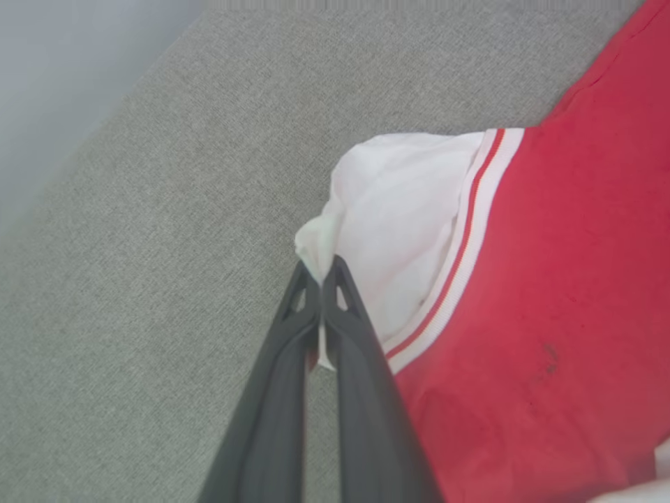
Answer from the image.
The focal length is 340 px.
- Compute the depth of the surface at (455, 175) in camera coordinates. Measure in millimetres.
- 181 mm.
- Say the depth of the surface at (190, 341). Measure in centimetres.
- 19.9 cm.
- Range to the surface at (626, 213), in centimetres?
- 17.6 cm.
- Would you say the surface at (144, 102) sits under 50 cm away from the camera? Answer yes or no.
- Yes.
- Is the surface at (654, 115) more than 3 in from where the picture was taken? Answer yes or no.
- Yes.
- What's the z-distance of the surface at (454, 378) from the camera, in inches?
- 6.7 in.
